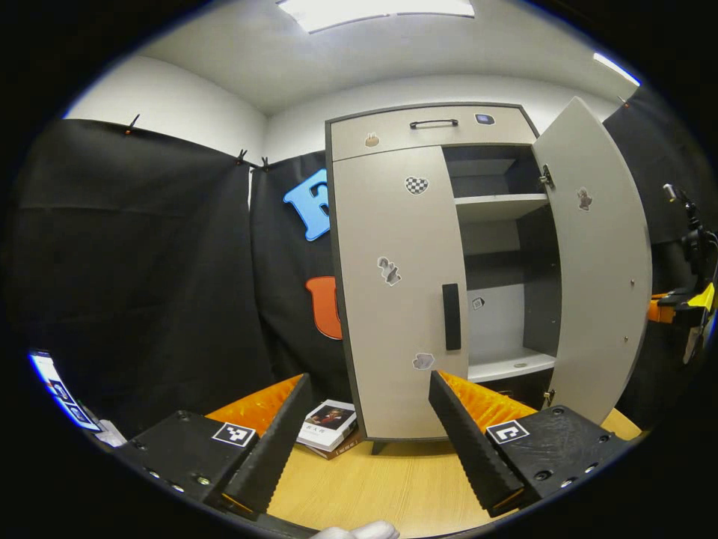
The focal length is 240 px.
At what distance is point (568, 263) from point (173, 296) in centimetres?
111.6

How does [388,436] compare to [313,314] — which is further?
[313,314]

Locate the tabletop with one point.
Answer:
[385, 486]

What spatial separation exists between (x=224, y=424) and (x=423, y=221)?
45.3cm

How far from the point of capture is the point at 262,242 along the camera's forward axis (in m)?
1.045

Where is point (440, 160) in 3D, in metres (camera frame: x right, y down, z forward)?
(0.167, -0.260, 0.431)

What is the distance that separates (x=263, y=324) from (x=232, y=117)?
1.565 m

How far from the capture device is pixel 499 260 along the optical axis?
0.649m

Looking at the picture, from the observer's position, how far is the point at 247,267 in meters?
0.989

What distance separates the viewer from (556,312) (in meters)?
0.415

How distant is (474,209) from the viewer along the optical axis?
1.578 ft

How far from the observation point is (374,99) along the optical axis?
1.247m

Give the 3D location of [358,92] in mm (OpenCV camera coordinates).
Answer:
(-32, -1458, 1285)

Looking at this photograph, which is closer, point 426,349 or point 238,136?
point 426,349

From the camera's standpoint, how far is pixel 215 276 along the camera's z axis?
82.7 cm

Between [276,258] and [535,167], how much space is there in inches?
40.67

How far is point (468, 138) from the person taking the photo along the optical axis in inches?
16.40

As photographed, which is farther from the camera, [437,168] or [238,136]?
[238,136]
